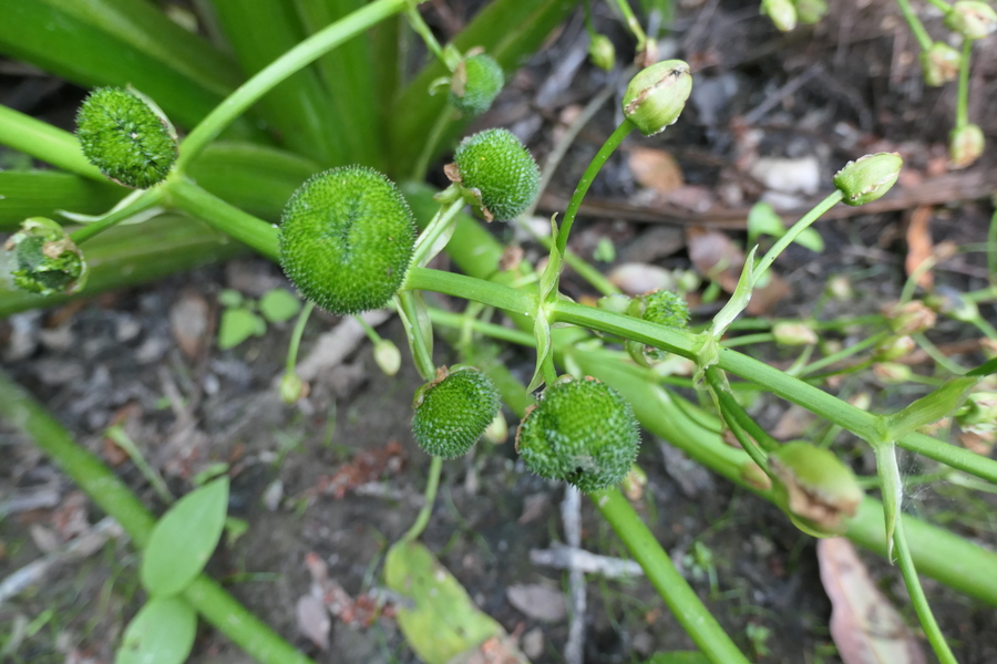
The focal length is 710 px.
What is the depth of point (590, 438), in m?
0.095
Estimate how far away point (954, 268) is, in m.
0.219
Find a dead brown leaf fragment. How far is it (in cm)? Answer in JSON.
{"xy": [920, 244], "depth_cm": 21.9}
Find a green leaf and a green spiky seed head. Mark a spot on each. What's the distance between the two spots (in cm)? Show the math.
Green leaf: pixel (185, 539), depth ≈ 16.8 cm
Green spiky seed head: pixel (347, 239), depth ≈ 9.6 cm
Difference across the image ≈ 8.2 cm
Depth difference = 16.8 - 9.6 = 7.2 cm
Straight-line distance = √(difference across the image² + depth difference²) = √(8.2² + 7.2²) = 10.9 cm
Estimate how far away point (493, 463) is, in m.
0.201
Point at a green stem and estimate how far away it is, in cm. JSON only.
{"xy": [589, 179], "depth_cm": 10.3}
